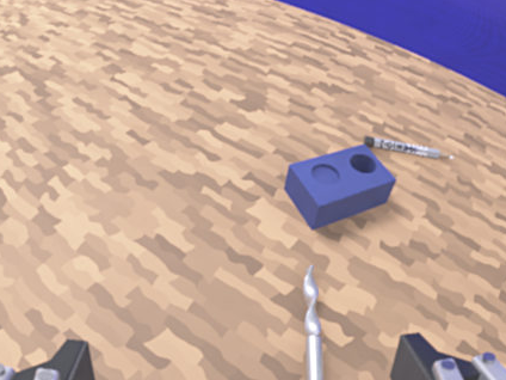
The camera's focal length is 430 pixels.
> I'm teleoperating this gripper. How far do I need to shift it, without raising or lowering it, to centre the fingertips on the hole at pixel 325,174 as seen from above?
About 19 cm.
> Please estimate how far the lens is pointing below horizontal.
About 46 deg.
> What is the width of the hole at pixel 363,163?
About 2 cm.
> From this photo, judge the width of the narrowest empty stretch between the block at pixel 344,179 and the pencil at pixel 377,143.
About 3 cm.
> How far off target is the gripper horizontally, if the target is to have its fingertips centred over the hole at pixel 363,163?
About 22 cm.
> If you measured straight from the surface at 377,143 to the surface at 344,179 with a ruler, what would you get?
About 9 cm.
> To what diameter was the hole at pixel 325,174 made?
About 2 cm.
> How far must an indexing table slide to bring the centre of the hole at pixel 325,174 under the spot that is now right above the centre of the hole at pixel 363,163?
About 4 cm.
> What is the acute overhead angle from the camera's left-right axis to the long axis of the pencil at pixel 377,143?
About 8 deg.
